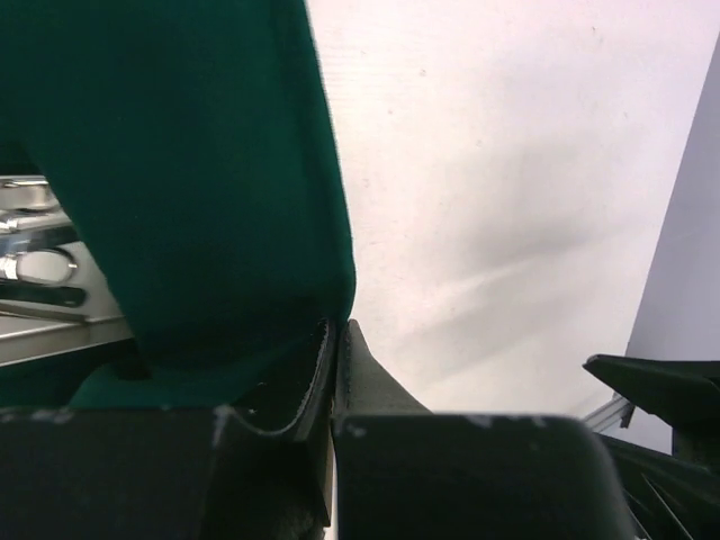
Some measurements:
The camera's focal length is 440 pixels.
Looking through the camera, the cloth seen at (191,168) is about 21.6 centimetres away.
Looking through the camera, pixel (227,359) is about 25.7 centimetres away.
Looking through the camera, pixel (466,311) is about 44.0 centimetres away.
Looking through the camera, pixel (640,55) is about 46.7 centimetres away.
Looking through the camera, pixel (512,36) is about 35.4 centimetres away.
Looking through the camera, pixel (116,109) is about 20.1 centimetres away.
